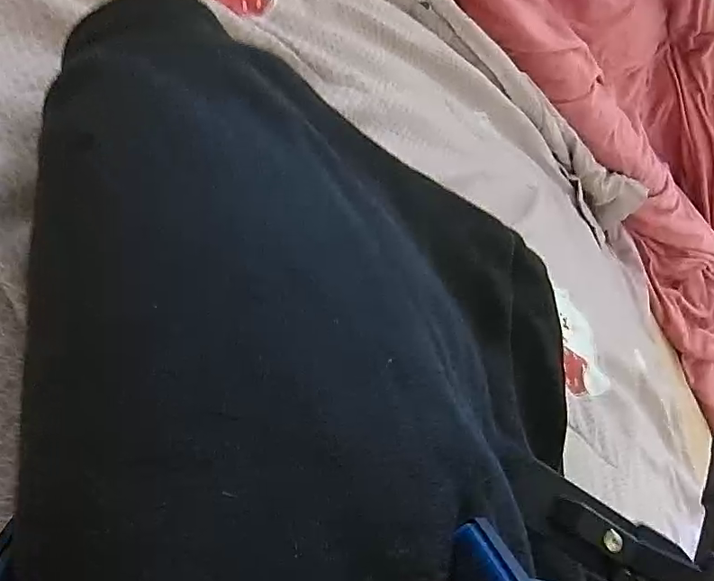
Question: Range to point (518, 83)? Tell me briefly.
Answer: The range from the camera to point (518, 83) is 495mm.

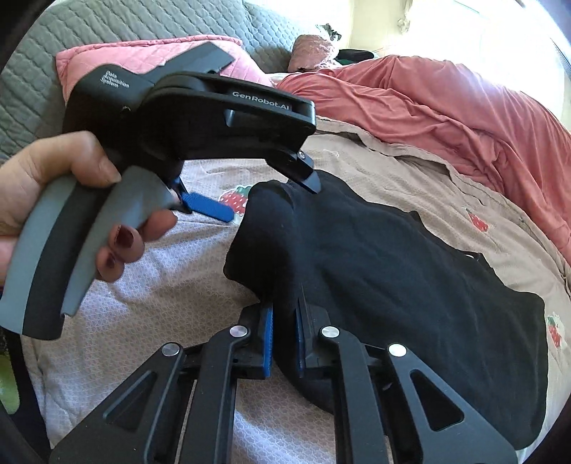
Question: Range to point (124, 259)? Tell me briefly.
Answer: The range from the camera to point (124, 259) is 85mm.

